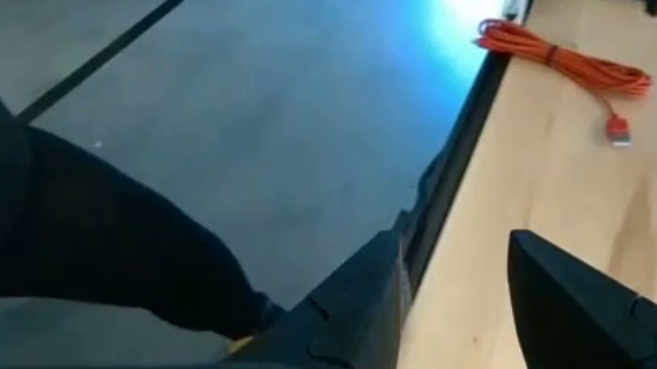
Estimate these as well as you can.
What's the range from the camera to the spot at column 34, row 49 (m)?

2.087 m.

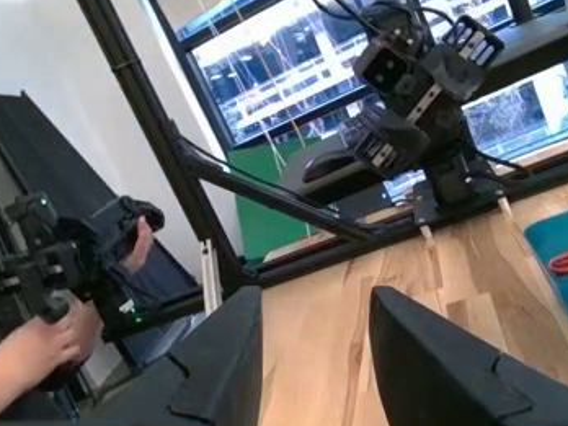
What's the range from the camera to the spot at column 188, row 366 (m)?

0.070 m.

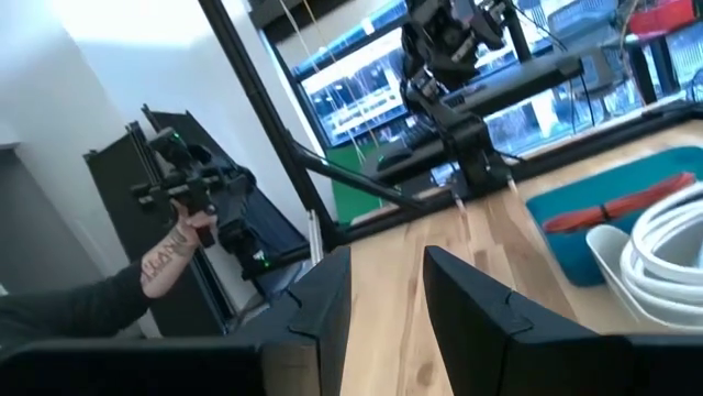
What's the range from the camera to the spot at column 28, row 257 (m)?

2.696 m.

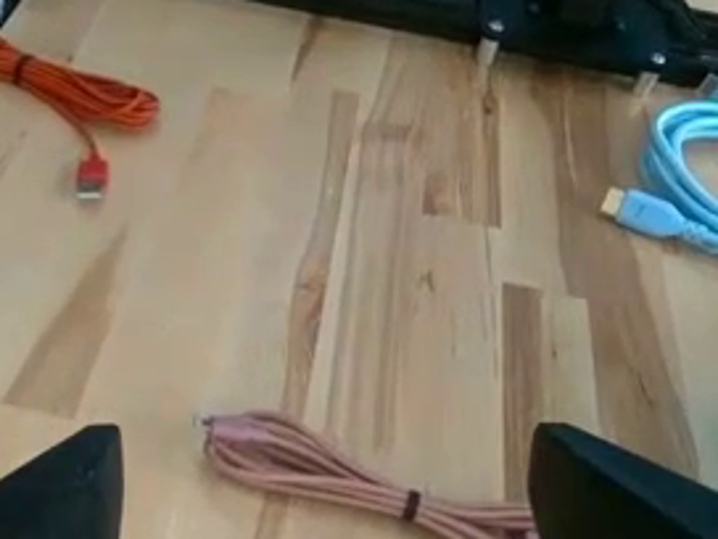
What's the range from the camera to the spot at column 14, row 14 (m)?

0.529 m.

